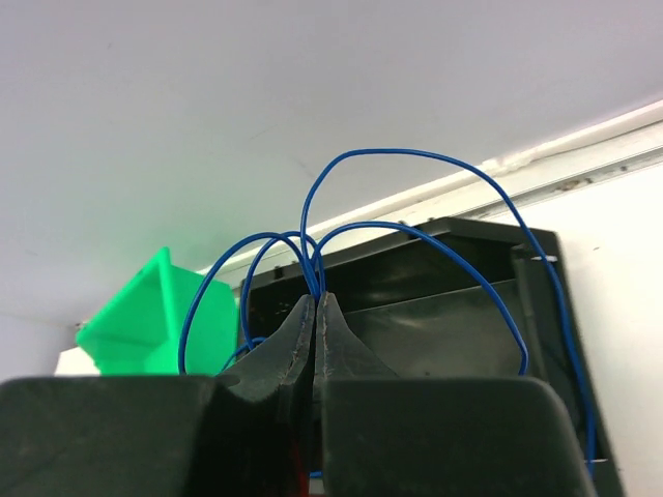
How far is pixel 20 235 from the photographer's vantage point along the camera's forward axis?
0.351 m

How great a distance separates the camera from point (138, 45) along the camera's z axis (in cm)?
18.9

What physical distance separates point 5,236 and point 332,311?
36.6 cm

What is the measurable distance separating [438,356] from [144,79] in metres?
0.227

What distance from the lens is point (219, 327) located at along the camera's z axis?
33.3cm

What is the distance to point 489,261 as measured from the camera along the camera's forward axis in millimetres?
216

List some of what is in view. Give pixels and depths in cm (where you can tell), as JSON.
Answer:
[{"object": "blue wire", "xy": [394, 151]}, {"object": "black bin", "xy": [435, 321], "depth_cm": 26.0}]

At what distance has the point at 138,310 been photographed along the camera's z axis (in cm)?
36.7

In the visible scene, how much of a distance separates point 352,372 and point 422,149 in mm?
220

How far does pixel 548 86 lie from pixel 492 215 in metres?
0.081

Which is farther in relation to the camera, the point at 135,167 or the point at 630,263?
the point at 135,167

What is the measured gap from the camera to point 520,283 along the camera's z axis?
192mm

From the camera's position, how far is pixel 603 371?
0.654 feet

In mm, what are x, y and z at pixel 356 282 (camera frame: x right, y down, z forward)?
(14, 19, 247)

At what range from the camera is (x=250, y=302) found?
26.0 cm

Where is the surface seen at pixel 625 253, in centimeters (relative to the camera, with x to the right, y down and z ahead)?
(15.2, 0.1, 21.1)

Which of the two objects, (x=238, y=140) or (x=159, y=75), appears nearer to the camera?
(x=159, y=75)

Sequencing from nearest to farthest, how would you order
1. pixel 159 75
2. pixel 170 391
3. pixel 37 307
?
pixel 170 391
pixel 159 75
pixel 37 307
